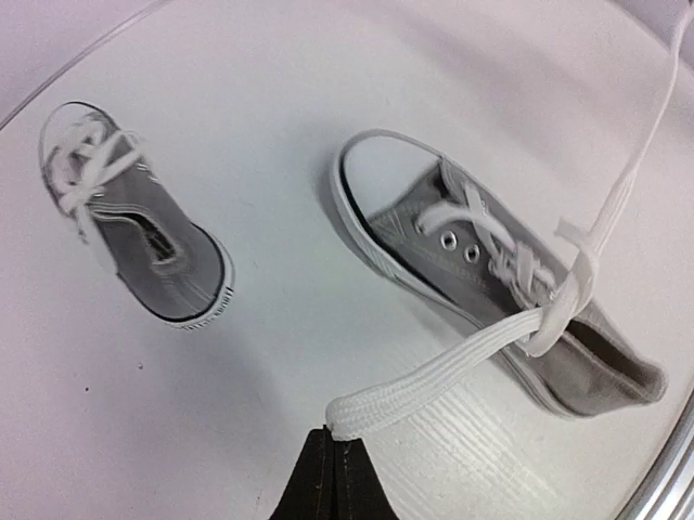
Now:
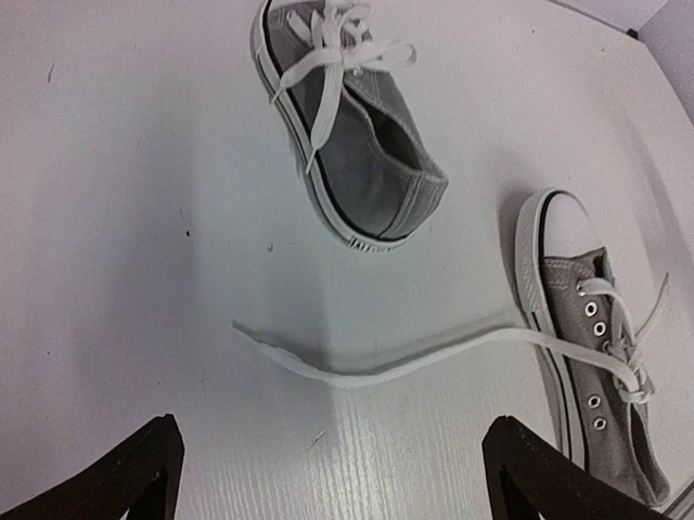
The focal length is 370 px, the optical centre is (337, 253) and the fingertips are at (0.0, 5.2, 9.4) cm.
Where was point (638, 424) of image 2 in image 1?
[586, 332]
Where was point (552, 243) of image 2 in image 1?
[365, 200]
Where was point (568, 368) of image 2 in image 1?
[464, 310]
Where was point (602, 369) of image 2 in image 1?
[498, 297]
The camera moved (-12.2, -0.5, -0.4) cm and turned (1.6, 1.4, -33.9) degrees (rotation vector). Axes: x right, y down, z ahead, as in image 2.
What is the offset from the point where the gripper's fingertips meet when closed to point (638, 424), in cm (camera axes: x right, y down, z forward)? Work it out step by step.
Match in image 1: (586, 332)
Lens distortion: too large to triangulate
Estimated depth ≈ 17.5 cm
Right of the camera ≈ 20.5 cm
Down from the camera ≈ 11.7 cm
Offset = (right, down, depth) − fingertips = (20.5, 11.7, 17.5) − (0.0, 5.2, 9.4) = (20.5, 6.5, 8.1) cm
Between the fingers? no
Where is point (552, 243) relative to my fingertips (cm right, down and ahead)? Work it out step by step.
Match in image 1: (365, 200)
Lens distortion: too large to triangulate
Estimated depth ≈ 22.3 cm
Right of the camera ≈ 14.6 cm
Down from the camera ≈ -0.7 cm
Offset = (right, down, depth) − fingertips = (14.6, -0.7, 22.3) − (0.0, 5.2, 9.4) = (14.6, -5.9, 12.9) cm
Between the fingers? no
